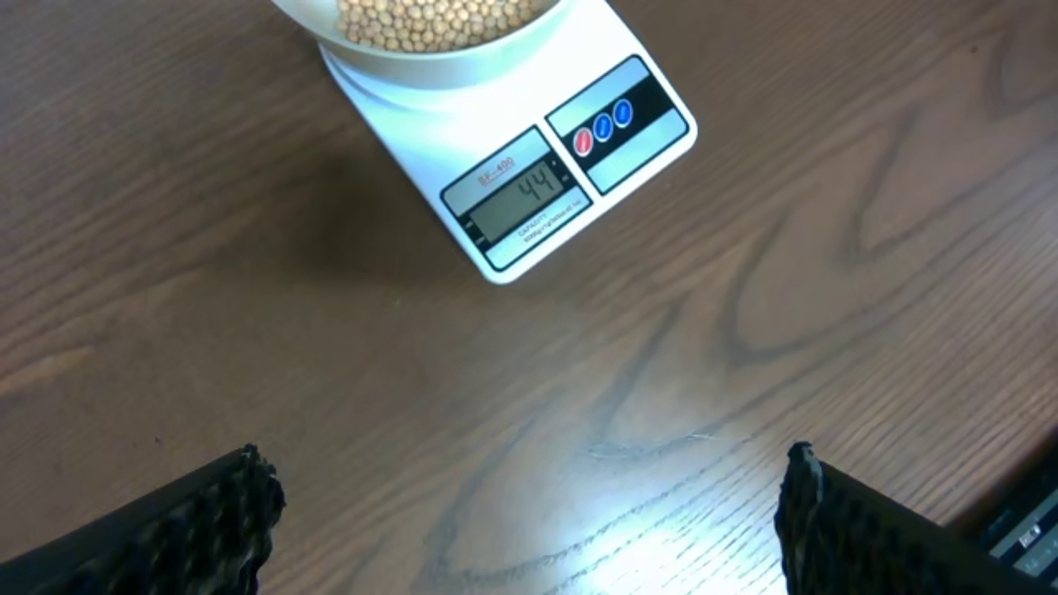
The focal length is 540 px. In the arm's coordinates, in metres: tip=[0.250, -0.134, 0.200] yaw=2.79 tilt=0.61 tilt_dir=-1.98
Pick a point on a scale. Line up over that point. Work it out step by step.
Scale: at (526, 149)
Going straight down, the gripper lands at: (515, 415)
Offset right in the picture ≈ 0.004 m
Offset up in the picture ≈ 0.145 m
Picture right, in the arm's axes = (cos(yaw), sin(yaw)) = (cos(2.79), sin(2.79)) = (-0.939, 0.344)
Picture up, in the arm's axes = (-sin(yaw), cos(yaw)) = (-0.344, -0.939)
Move = offset right × picture right + offset up × picture up = 0.004 × (-0.939, 0.344) + 0.145 × (-0.344, -0.939) = (-0.054, -0.135) m
Goal = tip + move = (0.250, -0.134) + (-0.054, -0.135) = (0.196, -0.269) m
Distance to move = √((-0.054)² + (-0.135)²) = 0.145 m
Lined up to begin with (within 0.02 m)? 0.145 ≥ 0.02, so no
